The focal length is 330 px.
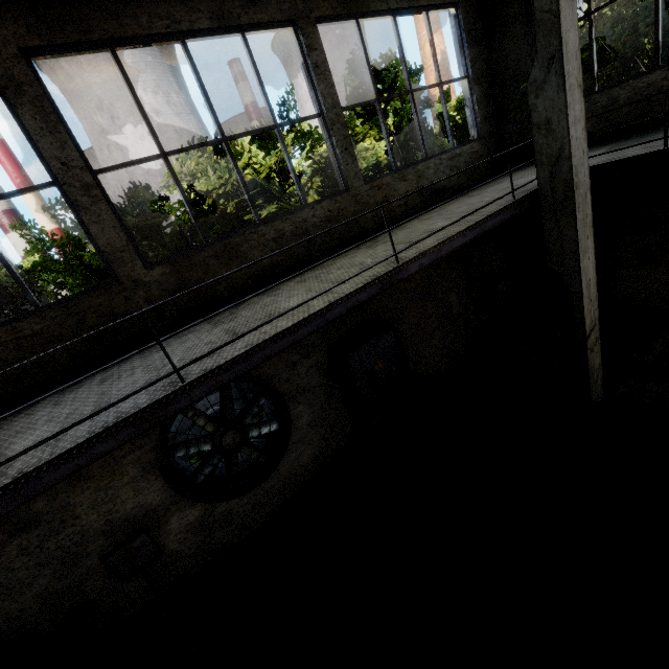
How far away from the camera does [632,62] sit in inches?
350

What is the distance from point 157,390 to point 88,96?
80.1 meters

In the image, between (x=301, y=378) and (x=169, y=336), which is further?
(x=301, y=378)

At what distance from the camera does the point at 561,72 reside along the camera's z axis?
414 cm

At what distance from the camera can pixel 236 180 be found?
37.0 ft

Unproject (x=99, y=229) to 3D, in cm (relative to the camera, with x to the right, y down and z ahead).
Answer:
(-303, -136, 432)

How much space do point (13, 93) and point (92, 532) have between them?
5.61m

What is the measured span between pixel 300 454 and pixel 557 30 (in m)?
7.21

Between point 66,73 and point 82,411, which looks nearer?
point 82,411

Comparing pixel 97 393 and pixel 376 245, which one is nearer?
pixel 97 393

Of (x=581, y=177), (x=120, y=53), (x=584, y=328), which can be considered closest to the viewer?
(x=581, y=177)

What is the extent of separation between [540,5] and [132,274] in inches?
241

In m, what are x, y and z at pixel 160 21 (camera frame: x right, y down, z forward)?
(-2.26, -4.07, 4.35)

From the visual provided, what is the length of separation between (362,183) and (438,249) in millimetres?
2828

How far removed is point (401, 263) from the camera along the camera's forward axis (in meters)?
3.82

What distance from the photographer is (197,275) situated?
5.01 m

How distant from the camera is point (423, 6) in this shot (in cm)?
655

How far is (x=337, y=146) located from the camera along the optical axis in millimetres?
5930

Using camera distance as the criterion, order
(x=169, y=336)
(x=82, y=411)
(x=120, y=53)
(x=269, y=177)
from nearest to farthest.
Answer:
(x=169, y=336) → (x=82, y=411) → (x=269, y=177) → (x=120, y=53)

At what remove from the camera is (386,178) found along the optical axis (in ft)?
21.6

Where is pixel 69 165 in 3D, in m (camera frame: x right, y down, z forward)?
(-3.23, -2.06, 4.08)

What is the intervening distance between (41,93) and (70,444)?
13.5ft

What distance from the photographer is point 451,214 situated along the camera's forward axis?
219 inches
